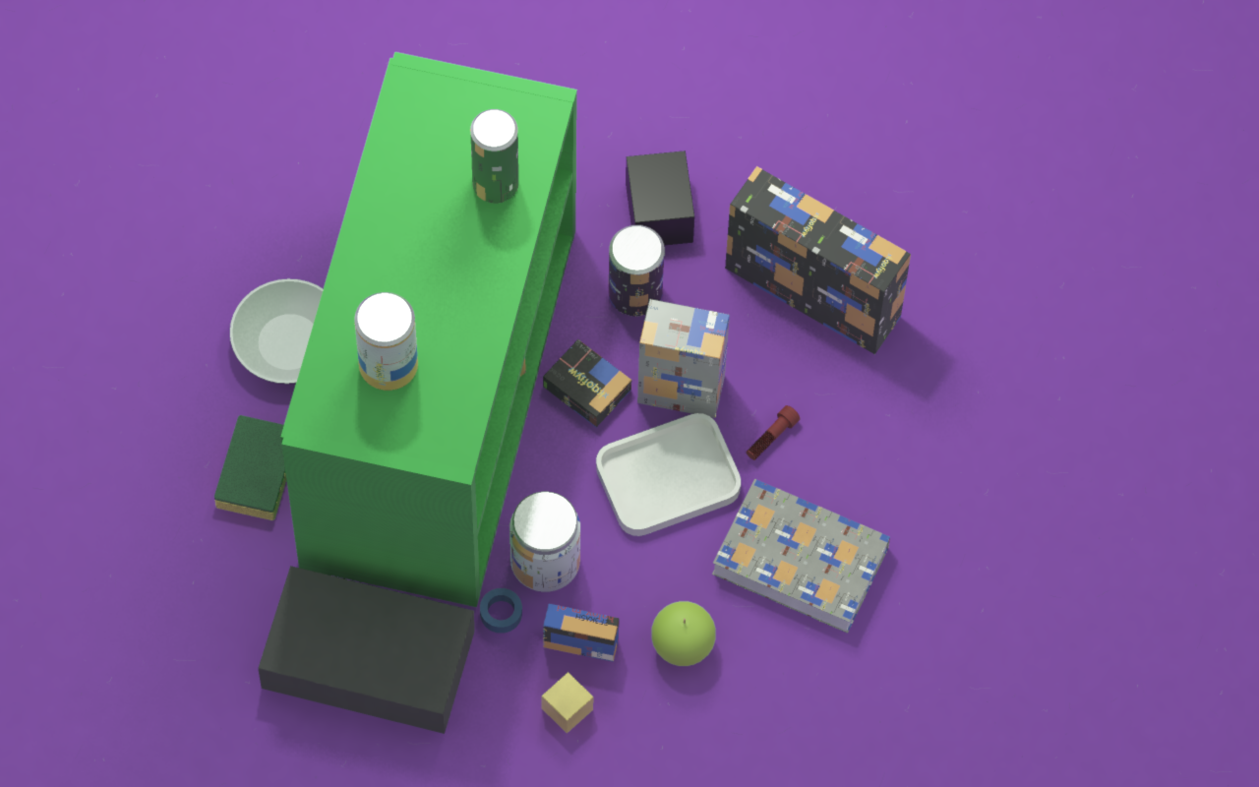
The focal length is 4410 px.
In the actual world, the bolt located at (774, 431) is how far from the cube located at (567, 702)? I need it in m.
~0.43 meters
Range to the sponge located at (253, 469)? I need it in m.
~5.24 meters
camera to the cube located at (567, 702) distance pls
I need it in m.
~5.10 meters
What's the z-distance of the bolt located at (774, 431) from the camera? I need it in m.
~5.28 meters
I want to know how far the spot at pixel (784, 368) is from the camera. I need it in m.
~5.34 meters
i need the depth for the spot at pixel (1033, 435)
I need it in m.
~5.30 meters
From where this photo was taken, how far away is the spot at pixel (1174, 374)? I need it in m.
~5.34 meters
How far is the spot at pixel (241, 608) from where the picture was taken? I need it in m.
~5.19 meters
